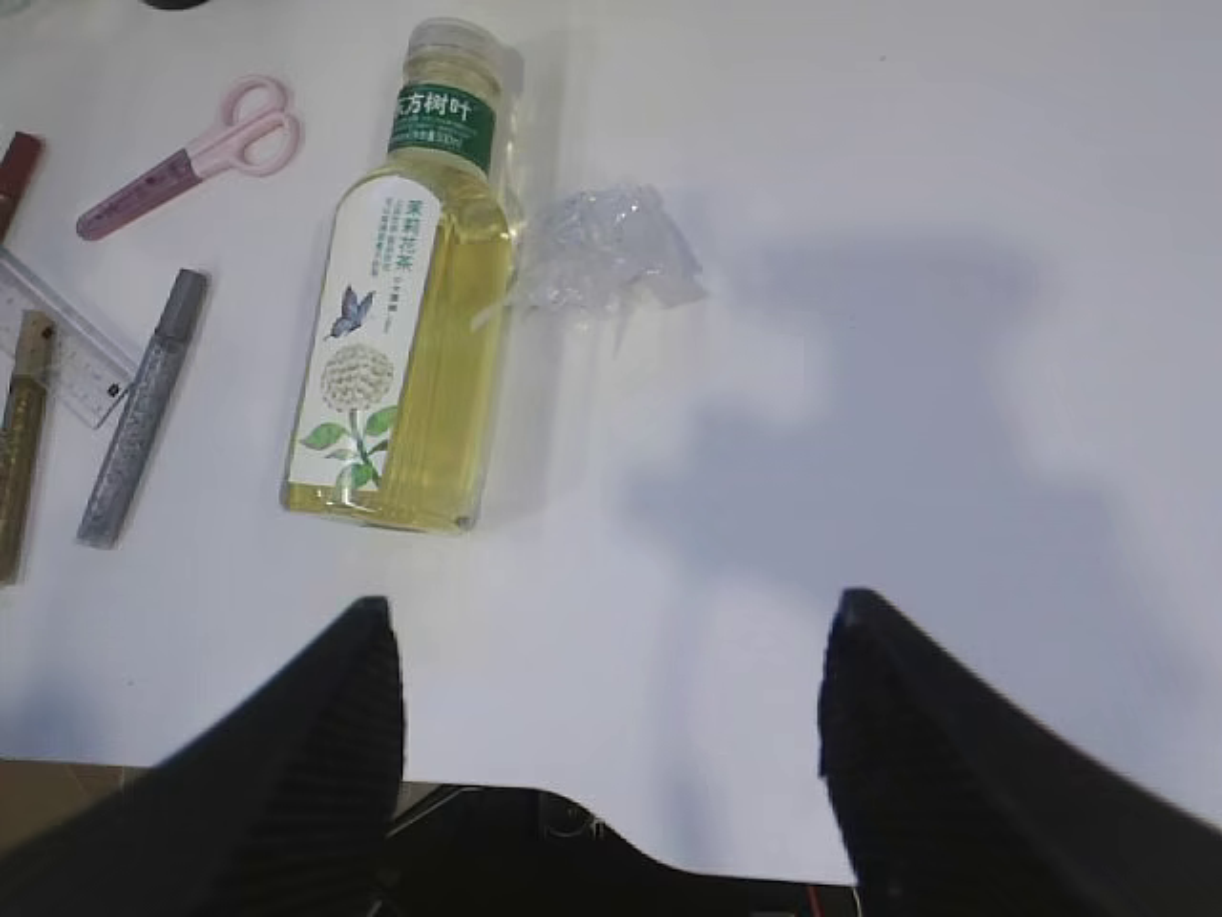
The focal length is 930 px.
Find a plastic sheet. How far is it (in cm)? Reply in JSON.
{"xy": [602, 249], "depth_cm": 34.5}
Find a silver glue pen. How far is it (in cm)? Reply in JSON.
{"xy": [144, 402], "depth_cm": 42.3}
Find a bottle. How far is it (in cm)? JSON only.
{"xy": [401, 325], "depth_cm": 33.5}
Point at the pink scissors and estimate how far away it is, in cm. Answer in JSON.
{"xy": [191, 153], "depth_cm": 45.2}
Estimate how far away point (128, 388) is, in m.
0.43
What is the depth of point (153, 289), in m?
0.45
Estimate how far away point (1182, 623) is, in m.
0.30
